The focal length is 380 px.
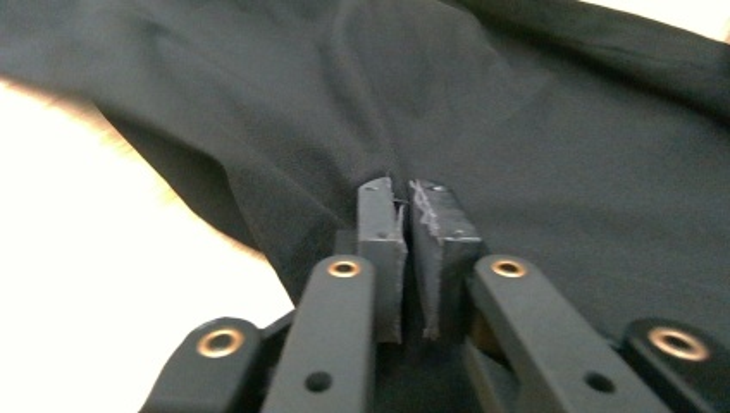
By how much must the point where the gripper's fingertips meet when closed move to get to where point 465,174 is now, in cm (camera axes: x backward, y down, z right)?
(-1.9, -1.3, 2.5)

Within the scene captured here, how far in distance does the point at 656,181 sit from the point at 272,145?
0.442 feet

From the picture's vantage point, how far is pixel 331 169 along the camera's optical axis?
116 mm

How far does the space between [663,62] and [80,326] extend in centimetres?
24.7

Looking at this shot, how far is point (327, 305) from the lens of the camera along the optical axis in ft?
0.20

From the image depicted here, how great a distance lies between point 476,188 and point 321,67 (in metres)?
0.08

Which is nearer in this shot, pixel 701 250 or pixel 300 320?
pixel 300 320

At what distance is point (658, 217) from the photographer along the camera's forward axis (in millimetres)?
119

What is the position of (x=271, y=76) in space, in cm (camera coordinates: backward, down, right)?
(-14.7, -5.1, -3.7)

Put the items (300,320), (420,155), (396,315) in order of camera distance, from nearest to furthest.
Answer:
(300,320) → (396,315) → (420,155)

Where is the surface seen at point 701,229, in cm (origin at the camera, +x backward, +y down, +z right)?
(-11.8, 0.7, 10.7)

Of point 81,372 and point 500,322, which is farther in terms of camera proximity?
point 81,372

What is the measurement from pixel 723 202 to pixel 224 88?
17.9cm

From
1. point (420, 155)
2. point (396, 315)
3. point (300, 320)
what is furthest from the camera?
point (420, 155)

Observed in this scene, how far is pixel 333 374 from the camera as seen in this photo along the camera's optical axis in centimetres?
5.0

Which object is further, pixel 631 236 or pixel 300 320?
pixel 631 236

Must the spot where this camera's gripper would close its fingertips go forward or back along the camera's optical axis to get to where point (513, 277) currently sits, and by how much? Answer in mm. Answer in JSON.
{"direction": "back", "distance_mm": 44}

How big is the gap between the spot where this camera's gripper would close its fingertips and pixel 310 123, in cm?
4.4

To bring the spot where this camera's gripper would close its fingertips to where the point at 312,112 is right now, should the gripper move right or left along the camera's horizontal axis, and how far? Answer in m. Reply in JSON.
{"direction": "left", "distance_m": 0.029}

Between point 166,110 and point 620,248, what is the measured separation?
14.8 cm

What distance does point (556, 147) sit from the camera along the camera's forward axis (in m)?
0.14

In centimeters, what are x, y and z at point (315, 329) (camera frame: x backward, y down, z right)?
(-5.7, 1.9, -0.8)

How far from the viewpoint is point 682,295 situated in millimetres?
105

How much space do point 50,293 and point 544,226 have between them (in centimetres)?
15.8

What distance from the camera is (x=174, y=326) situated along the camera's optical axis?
114 mm

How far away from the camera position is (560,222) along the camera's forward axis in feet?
0.38

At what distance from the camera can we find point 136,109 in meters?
0.12
